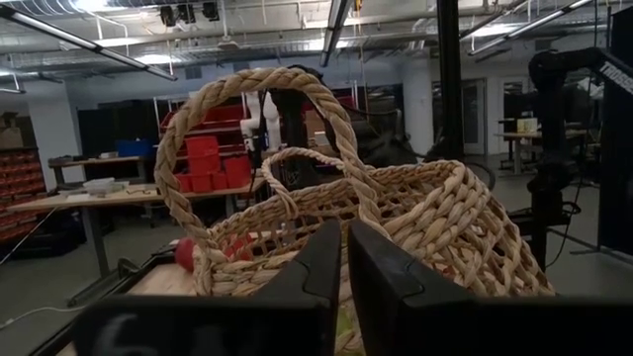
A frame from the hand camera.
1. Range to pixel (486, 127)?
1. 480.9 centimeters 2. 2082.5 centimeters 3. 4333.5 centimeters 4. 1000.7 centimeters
1
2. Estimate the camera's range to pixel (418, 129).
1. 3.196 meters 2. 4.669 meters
2
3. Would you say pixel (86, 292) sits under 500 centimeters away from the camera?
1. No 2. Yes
2
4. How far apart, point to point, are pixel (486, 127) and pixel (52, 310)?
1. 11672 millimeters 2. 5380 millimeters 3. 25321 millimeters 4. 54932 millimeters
2
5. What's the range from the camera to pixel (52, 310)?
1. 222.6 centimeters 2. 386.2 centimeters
1
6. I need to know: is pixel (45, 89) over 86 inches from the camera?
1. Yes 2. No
1
